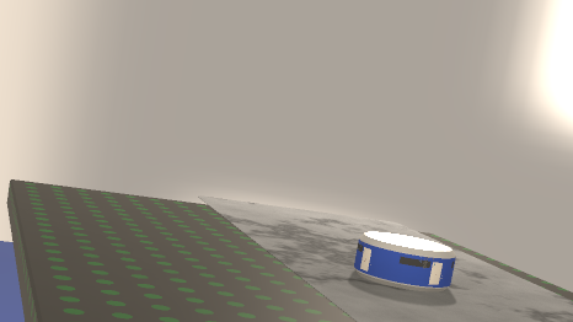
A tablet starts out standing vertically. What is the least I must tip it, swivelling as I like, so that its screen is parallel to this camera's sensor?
4 deg

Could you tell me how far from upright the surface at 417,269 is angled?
0 deg

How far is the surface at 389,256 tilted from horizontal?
89 deg

